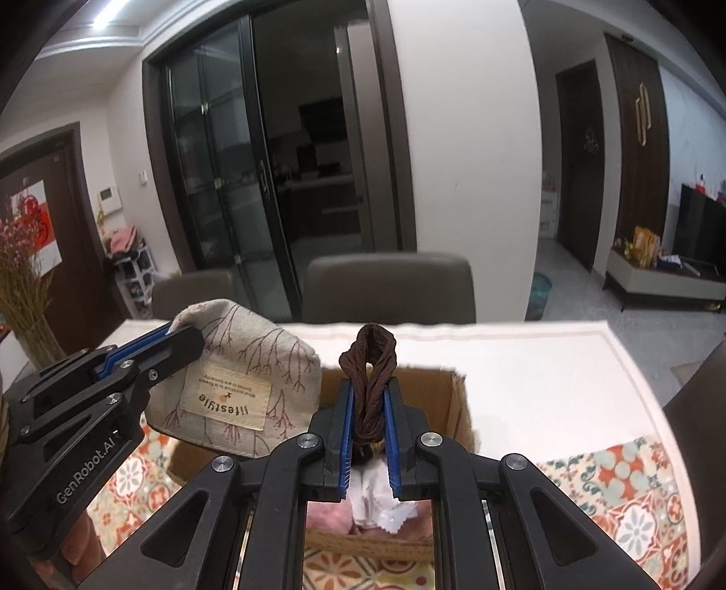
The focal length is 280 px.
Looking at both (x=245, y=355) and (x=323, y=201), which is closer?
(x=245, y=355)

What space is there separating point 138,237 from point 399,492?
231.9 centimetres

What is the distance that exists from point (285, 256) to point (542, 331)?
1.390 m

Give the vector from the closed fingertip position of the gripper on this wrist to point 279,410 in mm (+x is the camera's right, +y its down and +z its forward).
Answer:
(-48, 15, 9)

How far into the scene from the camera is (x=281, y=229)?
144.8 cm

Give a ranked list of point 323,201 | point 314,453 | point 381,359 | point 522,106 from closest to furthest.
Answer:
1. point 314,453
2. point 381,359
3. point 522,106
4. point 323,201

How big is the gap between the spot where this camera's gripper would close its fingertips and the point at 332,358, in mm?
368

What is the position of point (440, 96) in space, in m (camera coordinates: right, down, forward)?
(0.301, -0.886, 0.868)

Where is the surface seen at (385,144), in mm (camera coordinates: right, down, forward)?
(85, -799, 1158)

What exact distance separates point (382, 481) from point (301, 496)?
215 mm

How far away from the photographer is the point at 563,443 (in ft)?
0.901

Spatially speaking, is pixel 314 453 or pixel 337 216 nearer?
pixel 314 453

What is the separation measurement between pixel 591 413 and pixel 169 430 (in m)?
0.485

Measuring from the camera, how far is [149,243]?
155.1 cm

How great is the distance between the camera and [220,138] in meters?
1.200

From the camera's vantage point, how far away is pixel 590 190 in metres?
1.868

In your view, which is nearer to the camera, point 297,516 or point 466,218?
point 297,516

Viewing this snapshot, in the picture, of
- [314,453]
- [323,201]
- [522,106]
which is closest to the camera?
[314,453]

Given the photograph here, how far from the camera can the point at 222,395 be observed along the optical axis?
124 millimetres

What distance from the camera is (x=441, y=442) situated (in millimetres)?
78

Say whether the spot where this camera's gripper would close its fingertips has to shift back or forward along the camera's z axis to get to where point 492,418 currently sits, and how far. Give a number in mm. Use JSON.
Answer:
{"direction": "forward", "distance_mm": 211}

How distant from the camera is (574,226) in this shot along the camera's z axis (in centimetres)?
233.0

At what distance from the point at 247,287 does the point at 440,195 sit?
1.337 metres

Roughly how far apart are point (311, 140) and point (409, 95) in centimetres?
259.1

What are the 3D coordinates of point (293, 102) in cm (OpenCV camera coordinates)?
(-90.8, -257.6, 262.7)

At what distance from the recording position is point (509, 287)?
1283 mm

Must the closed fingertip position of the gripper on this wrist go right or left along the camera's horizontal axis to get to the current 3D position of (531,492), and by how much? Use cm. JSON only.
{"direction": "right", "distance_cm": 4.3}
